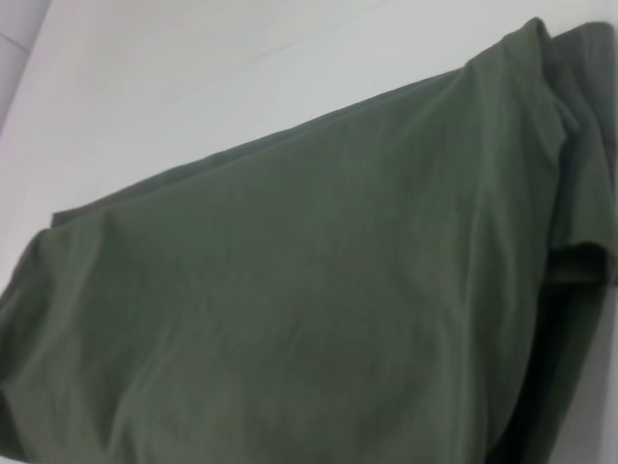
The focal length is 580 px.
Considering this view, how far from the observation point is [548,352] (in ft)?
0.795

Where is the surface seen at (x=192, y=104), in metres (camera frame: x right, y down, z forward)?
(-0.107, -0.113, 0.515)

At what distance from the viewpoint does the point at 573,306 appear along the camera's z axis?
9.55 inches

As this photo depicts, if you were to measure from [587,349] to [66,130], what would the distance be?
0.644 meters

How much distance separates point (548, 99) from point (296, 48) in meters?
0.221

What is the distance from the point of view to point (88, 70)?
28.74 inches

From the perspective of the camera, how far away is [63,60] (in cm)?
81.1

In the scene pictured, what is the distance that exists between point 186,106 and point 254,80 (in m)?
0.087

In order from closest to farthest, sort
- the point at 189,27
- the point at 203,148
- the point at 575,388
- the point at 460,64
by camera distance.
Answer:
the point at 575,388 < the point at 460,64 < the point at 203,148 < the point at 189,27

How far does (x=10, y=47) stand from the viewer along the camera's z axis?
92.2 centimetres

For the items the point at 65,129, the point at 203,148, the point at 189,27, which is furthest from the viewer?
the point at 65,129

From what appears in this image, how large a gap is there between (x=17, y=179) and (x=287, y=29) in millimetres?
467

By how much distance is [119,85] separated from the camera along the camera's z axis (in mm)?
642

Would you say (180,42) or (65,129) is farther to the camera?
(65,129)

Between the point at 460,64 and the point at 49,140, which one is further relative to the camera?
the point at 49,140

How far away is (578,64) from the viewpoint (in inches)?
10.98

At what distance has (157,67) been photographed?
0.593 m

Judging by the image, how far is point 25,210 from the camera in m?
0.693

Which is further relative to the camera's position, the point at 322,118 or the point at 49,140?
the point at 49,140

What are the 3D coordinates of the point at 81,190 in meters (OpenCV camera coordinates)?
(-0.238, -0.044, 0.601)

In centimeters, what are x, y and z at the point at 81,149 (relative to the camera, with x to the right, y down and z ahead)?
(-25.5, -9.2, 64.4)

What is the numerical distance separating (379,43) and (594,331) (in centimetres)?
23.0
